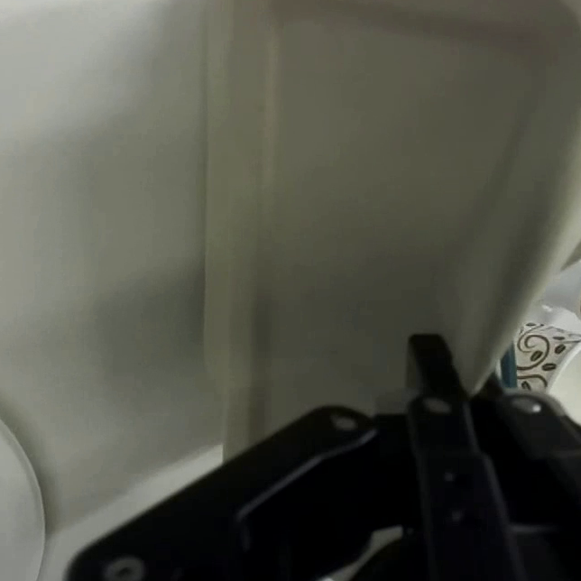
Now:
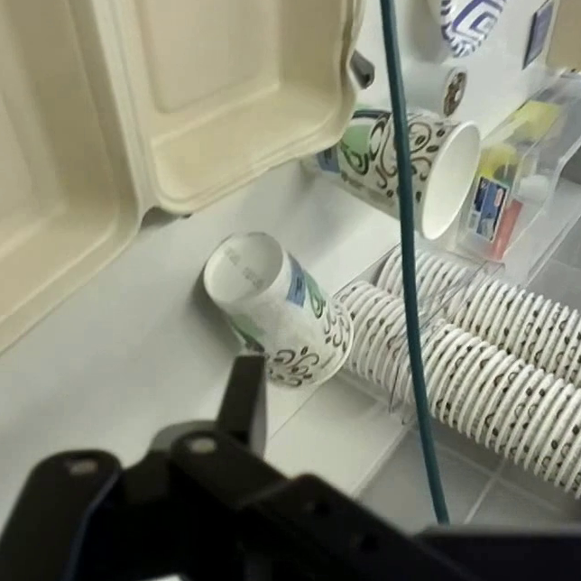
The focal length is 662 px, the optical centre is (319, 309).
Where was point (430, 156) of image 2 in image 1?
[546, 374]
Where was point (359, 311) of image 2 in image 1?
hidden
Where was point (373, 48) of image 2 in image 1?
hidden
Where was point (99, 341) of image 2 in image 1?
hidden
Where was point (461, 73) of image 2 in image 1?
out of view
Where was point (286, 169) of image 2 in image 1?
hidden
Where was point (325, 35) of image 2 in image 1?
hidden
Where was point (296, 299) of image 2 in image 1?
hidden
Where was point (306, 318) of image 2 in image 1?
hidden
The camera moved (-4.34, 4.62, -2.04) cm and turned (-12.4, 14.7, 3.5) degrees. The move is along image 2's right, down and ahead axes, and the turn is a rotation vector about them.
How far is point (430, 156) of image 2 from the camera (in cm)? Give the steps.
In image 1: (546, 374)
Lens distortion: small
Corrected for the turn = (546, 374) rotated by (12.4, -14.7, -3.5) degrees = (367, 222)
Disparity in y = 222 - 156 = 66 px
Pixels from centre = 222 - 309 = -87 px
Depth = (focal length × move down - pixels from centre × move ahead) / disparity = (662 × 4.62 - (-87) × (-2.04)) / 66 = (3058.44 - 177.48) / 66 = 2880.96 / 66 = 43.7 cm
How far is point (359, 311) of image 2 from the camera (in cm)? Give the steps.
In image 1: hidden, so can't triangulate
Estimated depth ≈ 66.6 cm
